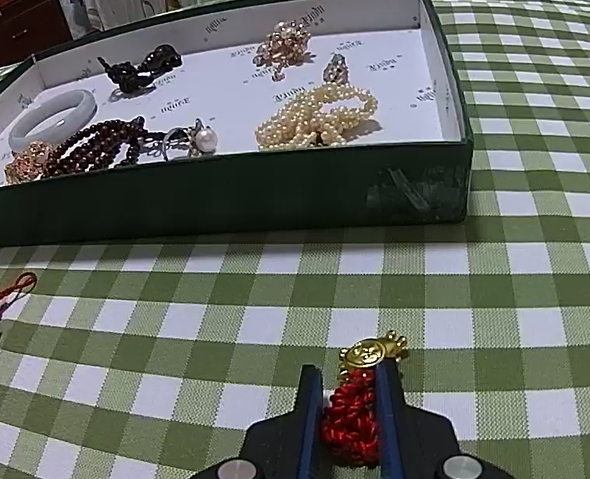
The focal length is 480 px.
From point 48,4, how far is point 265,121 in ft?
6.92

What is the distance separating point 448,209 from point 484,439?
0.08 meters

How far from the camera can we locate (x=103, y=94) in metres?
0.32

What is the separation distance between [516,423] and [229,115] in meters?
0.21

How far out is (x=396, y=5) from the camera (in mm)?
298

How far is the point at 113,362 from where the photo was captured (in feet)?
0.49

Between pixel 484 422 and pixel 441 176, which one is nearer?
pixel 484 422

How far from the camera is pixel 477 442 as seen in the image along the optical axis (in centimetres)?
10.8

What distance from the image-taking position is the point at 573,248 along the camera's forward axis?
14.7 cm

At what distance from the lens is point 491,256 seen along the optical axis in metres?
0.15

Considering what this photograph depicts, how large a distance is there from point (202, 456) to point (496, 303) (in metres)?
0.10

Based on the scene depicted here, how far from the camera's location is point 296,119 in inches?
8.27

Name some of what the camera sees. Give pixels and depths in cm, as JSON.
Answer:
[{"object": "tray", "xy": [174, 210], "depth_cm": 17.7}]

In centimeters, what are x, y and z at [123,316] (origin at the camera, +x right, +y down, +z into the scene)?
(-6.2, 2.7, 16.4)

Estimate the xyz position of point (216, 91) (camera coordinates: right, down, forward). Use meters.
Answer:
(-0.049, -0.089, 0.279)

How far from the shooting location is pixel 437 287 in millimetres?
147

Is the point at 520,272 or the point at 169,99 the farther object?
the point at 169,99
